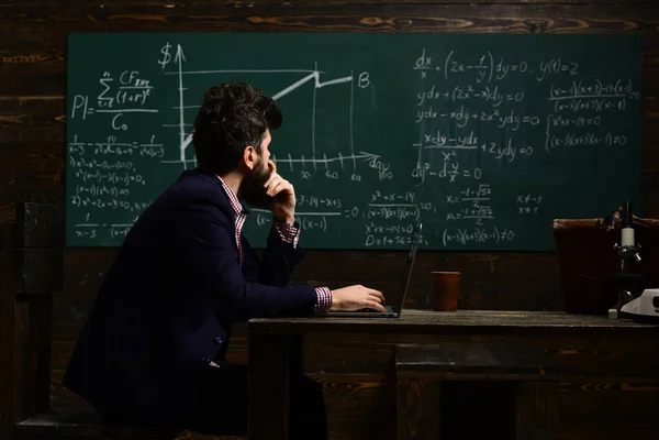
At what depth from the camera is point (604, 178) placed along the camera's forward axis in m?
3.76

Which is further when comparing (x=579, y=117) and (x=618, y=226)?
(x=579, y=117)

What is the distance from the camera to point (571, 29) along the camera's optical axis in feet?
12.5

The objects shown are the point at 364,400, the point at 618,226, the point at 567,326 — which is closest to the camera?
the point at 567,326

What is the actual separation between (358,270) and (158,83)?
1275mm

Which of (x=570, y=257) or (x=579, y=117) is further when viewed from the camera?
(x=579, y=117)

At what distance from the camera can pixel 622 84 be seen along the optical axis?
378 centimetres

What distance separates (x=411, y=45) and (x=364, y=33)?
225 millimetres

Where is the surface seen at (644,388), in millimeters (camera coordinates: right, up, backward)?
(1404, -752, -3699)

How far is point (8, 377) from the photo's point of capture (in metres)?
2.11

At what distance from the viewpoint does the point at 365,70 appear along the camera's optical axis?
382cm

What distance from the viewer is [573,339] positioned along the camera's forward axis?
3.65 metres

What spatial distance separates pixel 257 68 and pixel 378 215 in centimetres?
88

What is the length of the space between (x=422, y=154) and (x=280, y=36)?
2.79ft

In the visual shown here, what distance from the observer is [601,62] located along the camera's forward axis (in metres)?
3.79

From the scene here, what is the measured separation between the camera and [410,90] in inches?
150

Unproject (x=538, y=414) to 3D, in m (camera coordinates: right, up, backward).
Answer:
(0.51, -0.48, -2.03)

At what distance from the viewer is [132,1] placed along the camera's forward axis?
3.88 meters

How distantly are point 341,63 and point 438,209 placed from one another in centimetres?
81

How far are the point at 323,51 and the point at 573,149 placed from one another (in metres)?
1.23

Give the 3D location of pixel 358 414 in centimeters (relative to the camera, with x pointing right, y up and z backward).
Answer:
(13, -88, -376)

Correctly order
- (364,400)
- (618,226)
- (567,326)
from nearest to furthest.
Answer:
(567,326) < (618,226) < (364,400)
